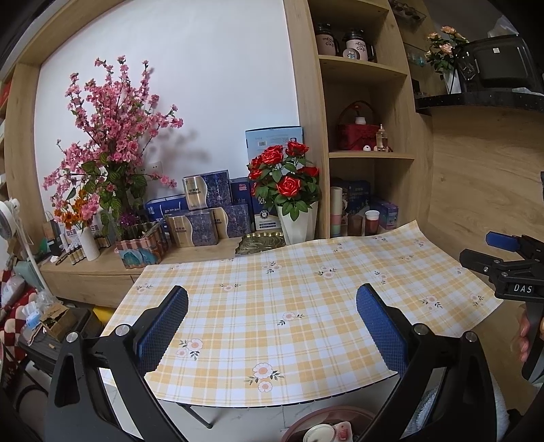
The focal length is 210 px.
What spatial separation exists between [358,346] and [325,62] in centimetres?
89.4

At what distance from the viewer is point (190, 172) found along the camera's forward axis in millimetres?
1040

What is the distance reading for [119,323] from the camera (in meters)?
0.45

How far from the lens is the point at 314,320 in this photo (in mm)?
461

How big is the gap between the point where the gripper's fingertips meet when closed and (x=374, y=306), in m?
0.07

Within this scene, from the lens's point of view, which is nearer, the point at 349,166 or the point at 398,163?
the point at 398,163

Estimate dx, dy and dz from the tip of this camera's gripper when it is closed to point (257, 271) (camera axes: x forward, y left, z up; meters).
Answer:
(0.554, 0.042, -0.115)

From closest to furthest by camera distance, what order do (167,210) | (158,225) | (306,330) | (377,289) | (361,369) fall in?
1. (361,369)
2. (306,330)
3. (377,289)
4. (158,225)
5. (167,210)

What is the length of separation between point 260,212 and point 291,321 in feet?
2.12

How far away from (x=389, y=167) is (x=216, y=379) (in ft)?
3.57

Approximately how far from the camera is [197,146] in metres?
0.99

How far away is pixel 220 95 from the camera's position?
89.5 centimetres

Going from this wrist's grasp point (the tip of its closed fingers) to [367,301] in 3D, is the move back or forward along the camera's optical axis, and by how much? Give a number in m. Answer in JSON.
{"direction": "back", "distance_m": 0.036}

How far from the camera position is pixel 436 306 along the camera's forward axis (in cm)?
40.1

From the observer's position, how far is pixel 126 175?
0.88m

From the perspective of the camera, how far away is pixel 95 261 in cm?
88.6

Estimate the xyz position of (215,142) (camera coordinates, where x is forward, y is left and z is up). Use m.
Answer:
(0.990, 0.283, 0.428)

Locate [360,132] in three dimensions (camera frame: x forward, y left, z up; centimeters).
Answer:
(83.7, -41.7, 43.3)

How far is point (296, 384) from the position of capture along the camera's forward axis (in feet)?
1.01

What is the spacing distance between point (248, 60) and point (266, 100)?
262 mm

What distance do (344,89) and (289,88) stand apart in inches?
11.46

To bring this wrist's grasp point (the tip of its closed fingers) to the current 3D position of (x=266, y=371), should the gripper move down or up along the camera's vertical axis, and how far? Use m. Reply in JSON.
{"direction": "down", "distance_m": 0.252}

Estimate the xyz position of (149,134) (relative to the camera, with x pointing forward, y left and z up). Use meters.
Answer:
(0.810, 0.579, 0.440)

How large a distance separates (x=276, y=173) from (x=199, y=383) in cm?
63.5

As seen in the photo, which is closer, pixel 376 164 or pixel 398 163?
pixel 398 163

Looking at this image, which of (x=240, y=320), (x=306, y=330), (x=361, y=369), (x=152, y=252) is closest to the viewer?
(x=361, y=369)
